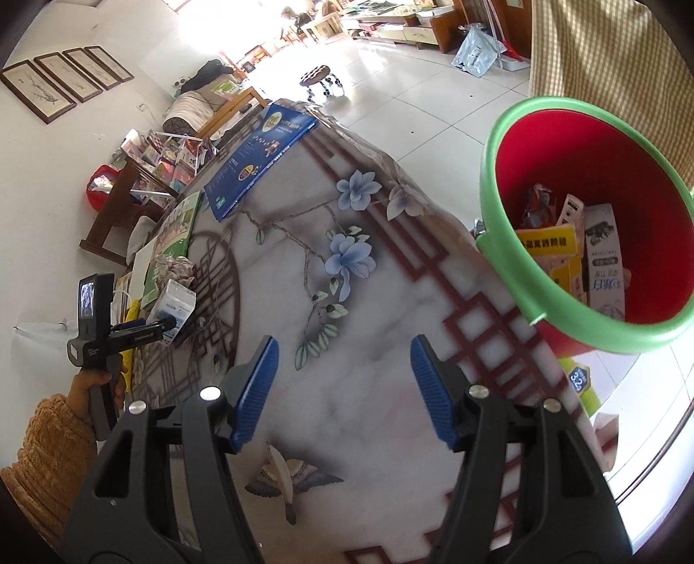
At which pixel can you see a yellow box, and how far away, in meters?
[551, 252], 0.190 meters

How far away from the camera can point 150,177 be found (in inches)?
33.04

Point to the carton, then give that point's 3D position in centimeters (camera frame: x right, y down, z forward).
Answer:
[174,304], at (-24.6, 4.6, 32.5)

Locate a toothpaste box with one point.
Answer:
(605, 269)

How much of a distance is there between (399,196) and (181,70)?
374.6 cm

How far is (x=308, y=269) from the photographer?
293 millimetres

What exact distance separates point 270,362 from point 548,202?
33.8 centimetres

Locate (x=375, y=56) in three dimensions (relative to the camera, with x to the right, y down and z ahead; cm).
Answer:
(31.2, -223.0, 207.6)

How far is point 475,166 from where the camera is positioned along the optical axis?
3.555 feet

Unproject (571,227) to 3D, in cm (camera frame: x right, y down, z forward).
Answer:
(19.7, -3.9, 16.8)

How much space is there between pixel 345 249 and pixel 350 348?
103mm

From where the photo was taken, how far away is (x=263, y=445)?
0.759 feet

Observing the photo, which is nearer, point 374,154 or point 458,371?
point 458,371

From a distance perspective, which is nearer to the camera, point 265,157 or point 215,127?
point 265,157

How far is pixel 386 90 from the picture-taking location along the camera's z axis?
1.677 metres

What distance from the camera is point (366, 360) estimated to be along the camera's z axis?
8.75 inches

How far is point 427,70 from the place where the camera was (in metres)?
1.579

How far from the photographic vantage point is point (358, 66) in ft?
6.943

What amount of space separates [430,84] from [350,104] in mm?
647

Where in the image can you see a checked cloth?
(607,57)

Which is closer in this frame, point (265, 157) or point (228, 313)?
point (228, 313)
